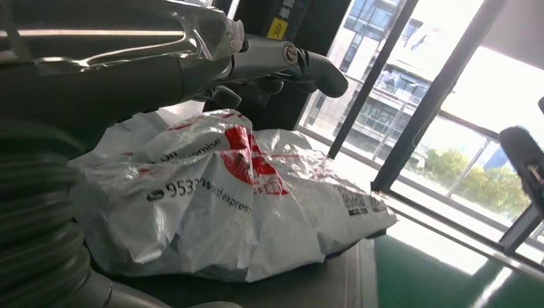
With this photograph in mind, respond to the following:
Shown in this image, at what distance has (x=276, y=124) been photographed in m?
0.36

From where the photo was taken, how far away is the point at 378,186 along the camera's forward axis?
1897 mm
